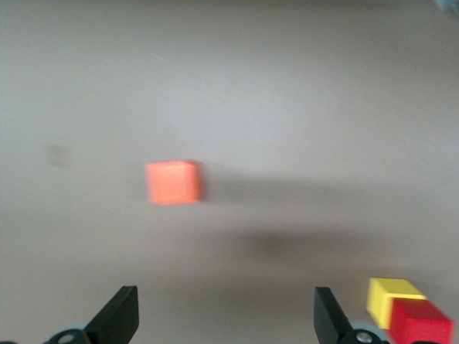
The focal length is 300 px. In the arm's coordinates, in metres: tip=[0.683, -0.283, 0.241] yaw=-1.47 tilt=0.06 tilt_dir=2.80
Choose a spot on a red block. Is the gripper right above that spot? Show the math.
Red block: at (419, 324)
Where the gripper would land: (243, 199)
Error right in the image ≈ 0.189 m
Error up in the image ≈ -0.116 m
Image right, in the arm's axes = (cos(yaw), sin(yaw)) = (cos(-1.47), sin(-1.47)) = (0.101, -0.995)
Image up, in the arm's axes = (-sin(yaw), cos(yaw)) = (0.995, 0.101)
Move = error right × image right + error up × image up = 0.189 × (0.101, -0.995) + (-0.116) × (0.995, 0.101) = (-0.096, -0.200) m
New position = tip + move = (0.683, -0.283) + (-0.096, -0.200) = (0.587, -0.483) m
Length of the move = √((-0.096)² + (-0.200)²) = 0.222 m
Lined up (within 0.02 m)? 0.222 ≥ 0.02, so no
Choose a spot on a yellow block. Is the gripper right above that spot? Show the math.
Yellow block: at (390, 295)
Where the gripper would land: (243, 199)
Error right in the image ≈ 0.183 m
Error up in the image ≈ -0.113 m
Image right, in the arm's axes = (cos(yaw), sin(yaw)) = (cos(-1.47), sin(-1.47)) = (0.101, -0.995)
Image up, in the arm's axes = (-sin(yaw), cos(yaw)) = (0.995, 0.101)
Move = error right × image right + error up × image up = 0.183 × (0.101, -0.995) + (-0.113) × (0.995, 0.101) = (-0.094, -0.193) m
New position = tip + move = (0.683, -0.283) + (-0.094, -0.193) = (0.589, -0.476) m
Length of the move = √((-0.094)² + (-0.193)²) = 0.215 m
Lined up (within 0.02 m)? 0.215 ≥ 0.02, so no
